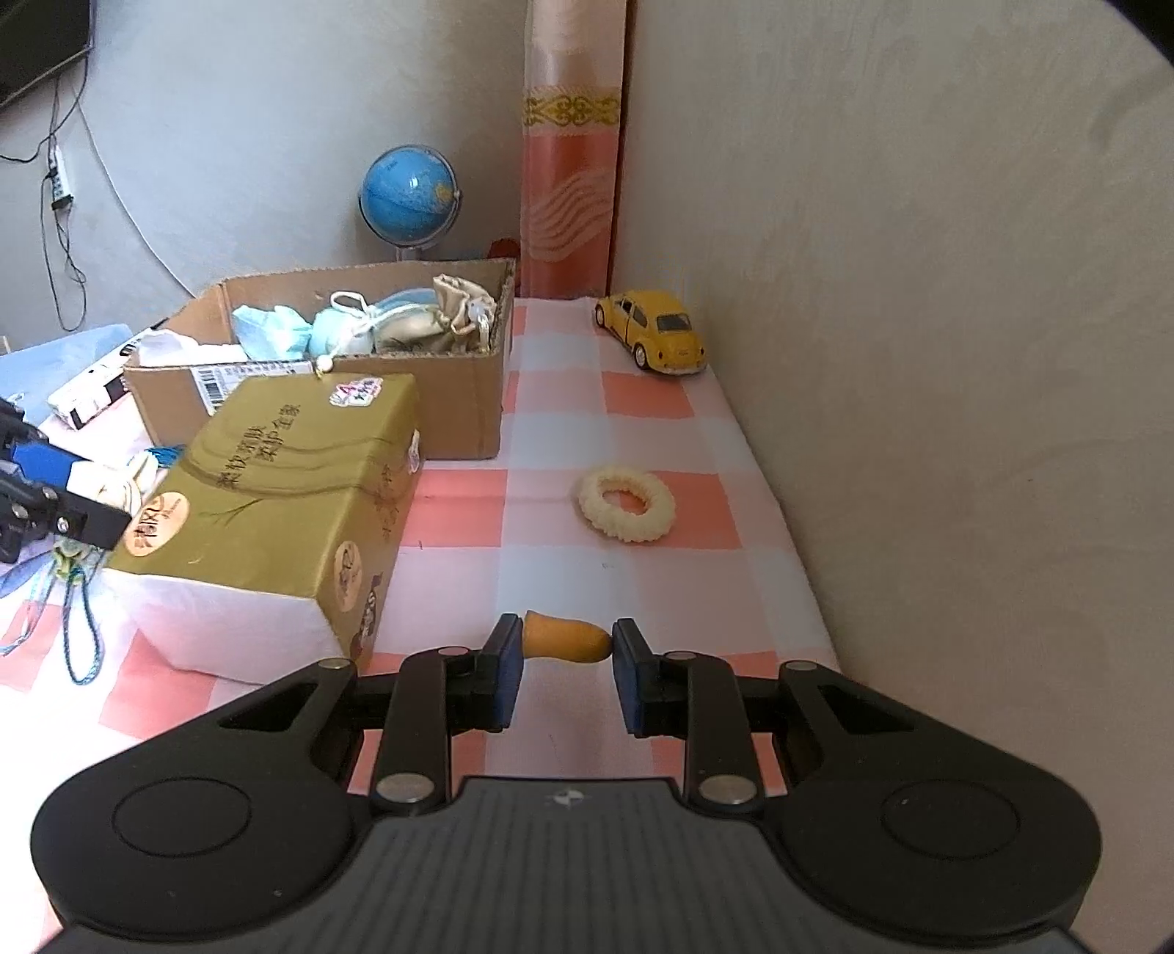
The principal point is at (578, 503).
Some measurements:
What translation vector, in metres, points from the camera to the globe? Axes: x right, y down, z forward. Answer: (-0.306, -0.581, 0.898)
camera frame is x right, y down, z forward. where is the yellow toy car, in metres? Answer: (0.055, -0.122, 0.361)
quick one: x, y, z of the fluffy cream scrunchie from the camera in metres? axes x right, y down, z forward. Answer: (0.027, 0.011, 0.235)
